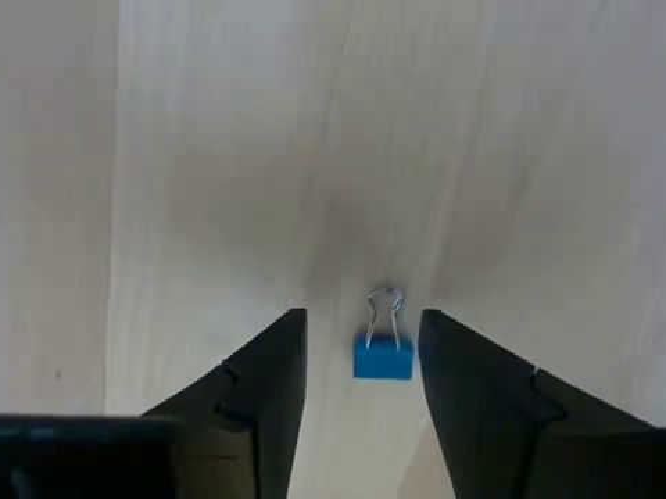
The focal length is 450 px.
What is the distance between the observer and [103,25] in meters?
0.099

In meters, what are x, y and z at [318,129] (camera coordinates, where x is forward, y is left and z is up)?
(0.106, 0.004, 0.028)

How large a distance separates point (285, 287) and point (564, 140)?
77mm

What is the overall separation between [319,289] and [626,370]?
8.9cm

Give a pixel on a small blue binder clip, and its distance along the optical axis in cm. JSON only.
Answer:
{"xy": [385, 351], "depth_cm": 12.4}

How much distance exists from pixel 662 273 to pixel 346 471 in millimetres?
109

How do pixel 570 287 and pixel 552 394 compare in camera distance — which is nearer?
pixel 552 394

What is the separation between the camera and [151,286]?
0.124 meters

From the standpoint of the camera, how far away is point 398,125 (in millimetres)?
105

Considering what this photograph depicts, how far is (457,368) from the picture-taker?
0.082m

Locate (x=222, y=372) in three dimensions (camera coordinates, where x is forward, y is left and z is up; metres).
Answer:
(0.072, 0.018, -0.020)

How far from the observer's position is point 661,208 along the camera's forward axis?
0.355 feet

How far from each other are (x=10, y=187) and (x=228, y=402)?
0.314 feet

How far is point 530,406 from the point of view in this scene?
2.46 inches

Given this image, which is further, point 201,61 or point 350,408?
point 350,408

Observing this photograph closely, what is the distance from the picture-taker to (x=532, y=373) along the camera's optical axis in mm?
73

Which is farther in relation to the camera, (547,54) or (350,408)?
(350,408)

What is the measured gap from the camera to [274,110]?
10.4 centimetres
